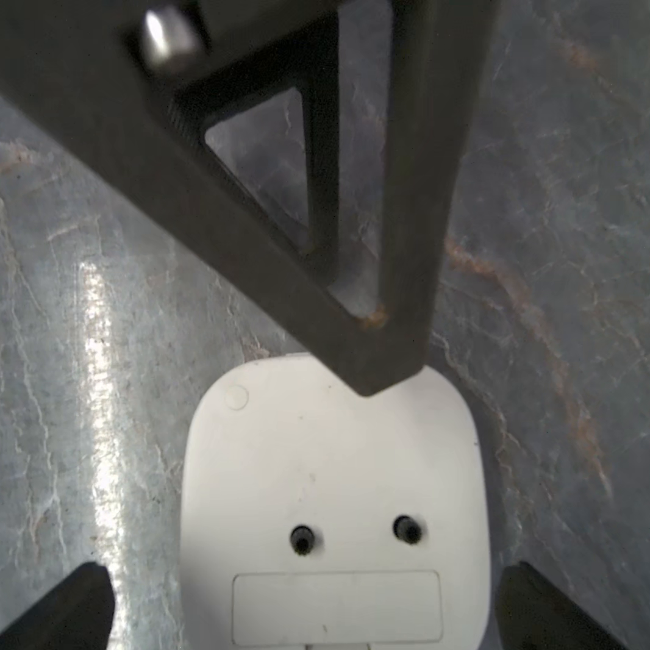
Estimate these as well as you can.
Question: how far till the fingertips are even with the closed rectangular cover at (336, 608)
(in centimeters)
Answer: 0.8cm

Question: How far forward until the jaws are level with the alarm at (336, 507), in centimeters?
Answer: 2.4cm

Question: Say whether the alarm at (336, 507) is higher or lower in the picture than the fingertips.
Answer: higher

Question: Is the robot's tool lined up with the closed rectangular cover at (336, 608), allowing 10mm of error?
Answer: no

